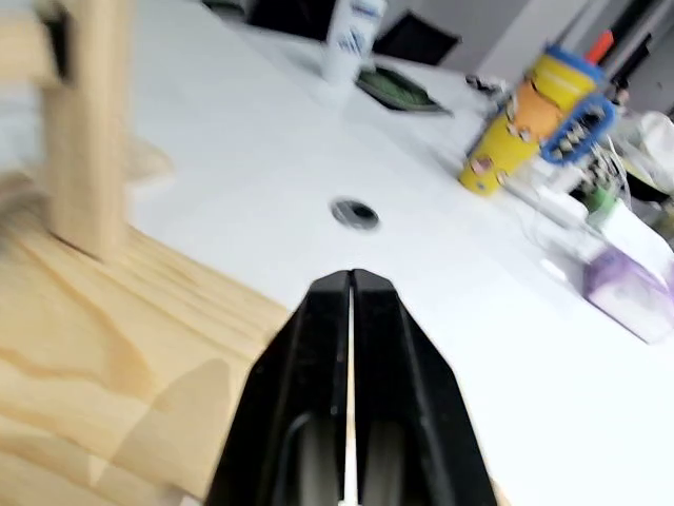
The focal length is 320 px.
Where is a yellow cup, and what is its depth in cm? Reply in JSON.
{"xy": [560, 79], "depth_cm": 39.2}
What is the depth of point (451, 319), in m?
0.286
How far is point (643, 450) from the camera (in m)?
0.262
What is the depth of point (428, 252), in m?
0.346
